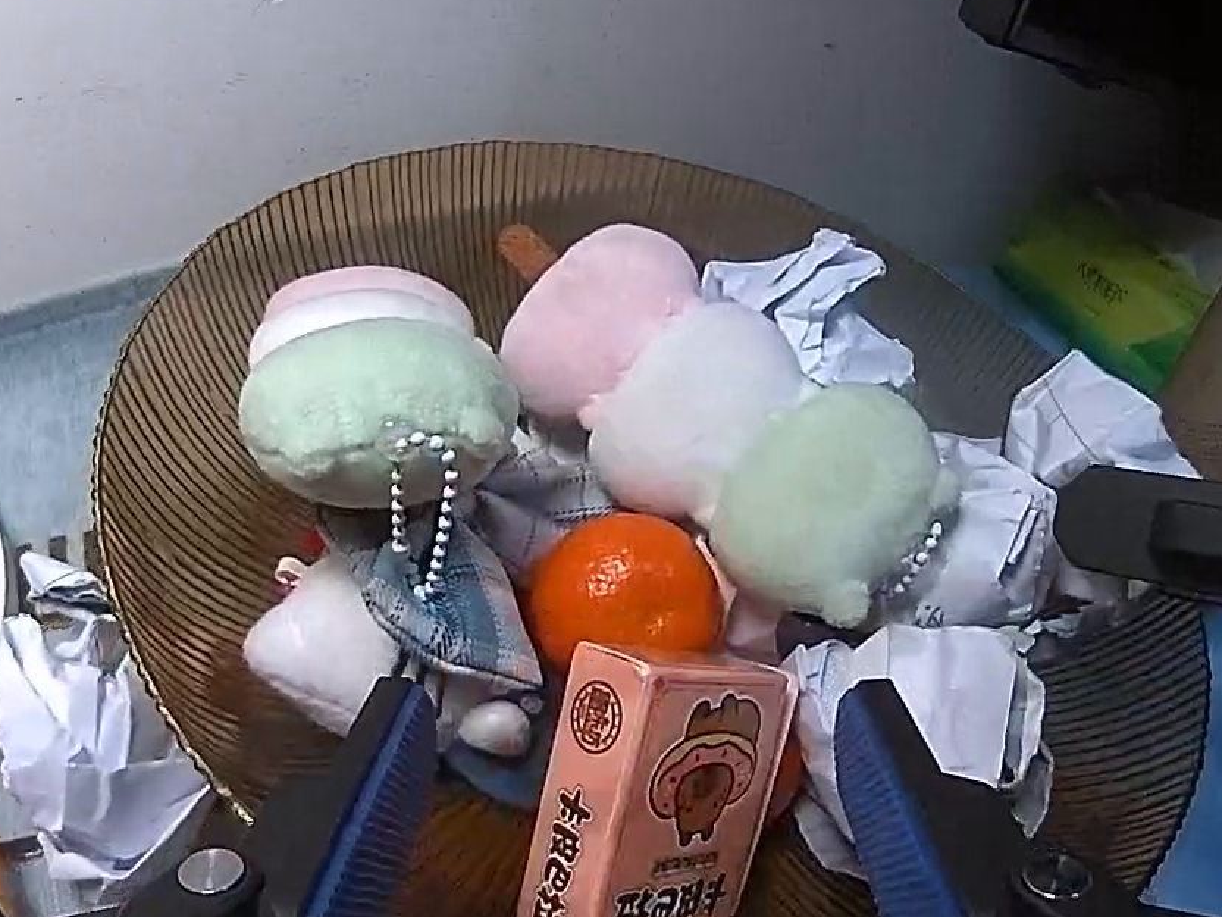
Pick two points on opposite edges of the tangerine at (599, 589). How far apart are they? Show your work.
Physical span ~ 3.9 cm
Edges: (527, 598), (718, 576)
Apparent span = sqrt((718 - 527)**2 + (598 - 576)**2) = 192 px
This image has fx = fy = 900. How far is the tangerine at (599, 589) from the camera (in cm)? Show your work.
Distance = focal length * physical span / apparent span = 900 * 3.9 / 192 = 18.3 cm
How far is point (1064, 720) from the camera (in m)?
0.199
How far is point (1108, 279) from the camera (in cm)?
43.5
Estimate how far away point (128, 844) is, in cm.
13.8
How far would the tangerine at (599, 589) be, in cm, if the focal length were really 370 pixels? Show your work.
Distance = focal length * physical span / apparent span = 370 * 3.9 / 192 = 7.5 cm
